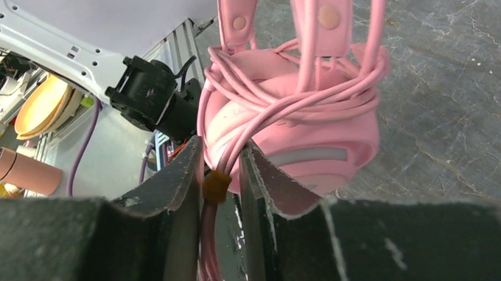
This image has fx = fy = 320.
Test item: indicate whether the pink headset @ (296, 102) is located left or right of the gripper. Hmm, right.
